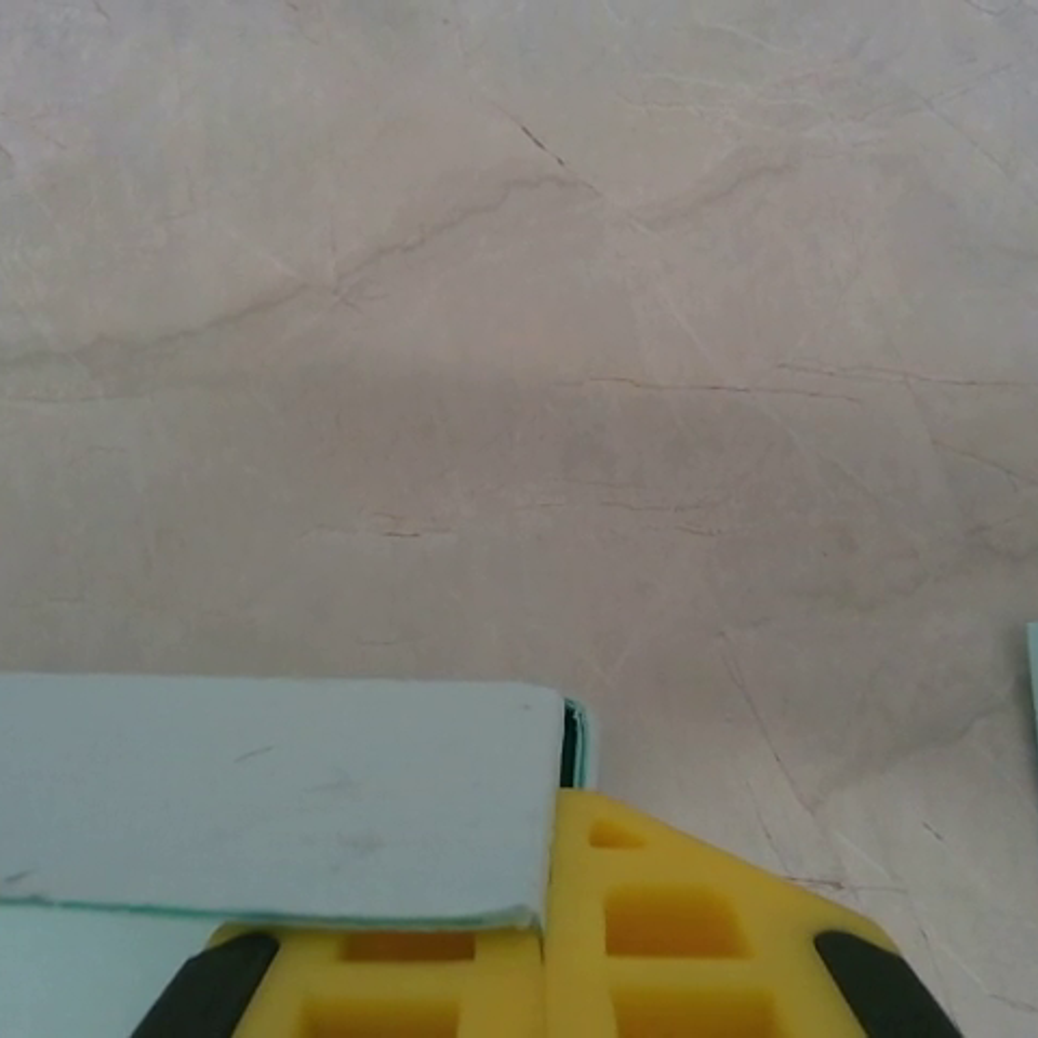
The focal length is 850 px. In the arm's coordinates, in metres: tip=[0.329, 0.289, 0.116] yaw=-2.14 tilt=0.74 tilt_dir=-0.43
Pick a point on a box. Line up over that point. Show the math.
Box: pixel (193, 801)
Where the gripper would land: (597, 798)
Offset right in the picture ≈ -0.033 m
Offset up in the picture ≈ 0.005 m
Picture right, in the arm's axes = (cos(yaw), sin(yaw)) = (cos(-2.14), sin(-2.14)) = (-0.539, -0.842)
Picture up, in the arm's axes = (-sin(yaw), cos(yaw)) = (0.842, -0.539)
Move = offset right * picture right + offset up * picture up = -0.033 * (-0.539, -0.842) + 0.005 * (0.842, -0.539) = (0.022, 0.025) m
Target = tip + move = (0.329, 0.289) + (0.022, 0.025) = (0.351, 0.314) m
Length of the move = sqrt(0.022^2 + 0.025^2) = 0.033 m
Already lined up (within 0.02 m)? 0.033 >= 0.02, so no
